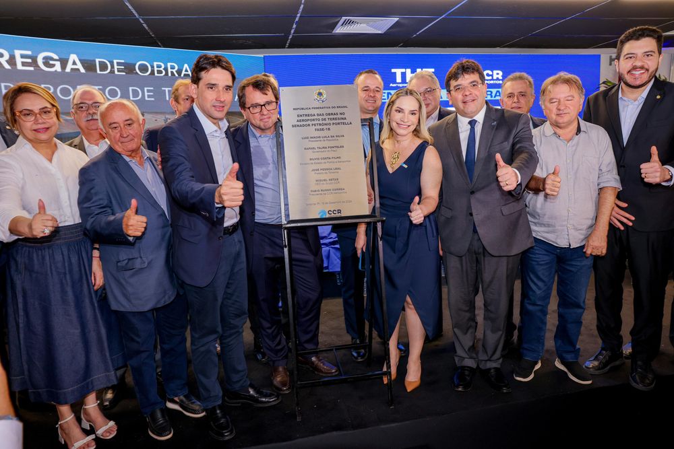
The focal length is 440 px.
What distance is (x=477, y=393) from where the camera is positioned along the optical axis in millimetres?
2564

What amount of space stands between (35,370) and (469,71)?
268 centimetres

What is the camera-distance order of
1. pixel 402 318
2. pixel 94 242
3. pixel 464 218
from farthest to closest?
1. pixel 402 318
2. pixel 464 218
3. pixel 94 242

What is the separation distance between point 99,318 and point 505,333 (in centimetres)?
239

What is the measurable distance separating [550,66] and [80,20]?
6136 mm

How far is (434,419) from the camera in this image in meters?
2.35

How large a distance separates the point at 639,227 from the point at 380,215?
1524 millimetres

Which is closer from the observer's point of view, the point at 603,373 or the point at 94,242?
the point at 94,242

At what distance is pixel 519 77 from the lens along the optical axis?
12.3 feet

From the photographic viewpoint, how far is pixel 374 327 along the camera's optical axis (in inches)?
109

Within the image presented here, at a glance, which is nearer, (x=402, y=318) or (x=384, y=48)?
(x=402, y=318)

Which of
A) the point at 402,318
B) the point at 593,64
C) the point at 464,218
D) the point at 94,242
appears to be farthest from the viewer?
the point at 593,64

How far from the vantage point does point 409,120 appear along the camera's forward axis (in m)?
2.39

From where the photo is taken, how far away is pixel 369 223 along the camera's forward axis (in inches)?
102

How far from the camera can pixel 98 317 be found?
2219mm

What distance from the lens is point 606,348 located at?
2811mm

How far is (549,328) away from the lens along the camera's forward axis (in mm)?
3525

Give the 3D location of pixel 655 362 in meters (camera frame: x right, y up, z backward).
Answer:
(2.09, -0.91, -2.88)

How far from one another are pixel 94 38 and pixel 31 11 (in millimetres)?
1059

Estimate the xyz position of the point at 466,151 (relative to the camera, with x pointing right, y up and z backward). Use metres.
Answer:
(0.74, 0.41, -2.50)

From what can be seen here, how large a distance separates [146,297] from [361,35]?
16.3ft

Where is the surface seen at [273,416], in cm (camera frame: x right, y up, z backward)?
(-35, -106, -244)
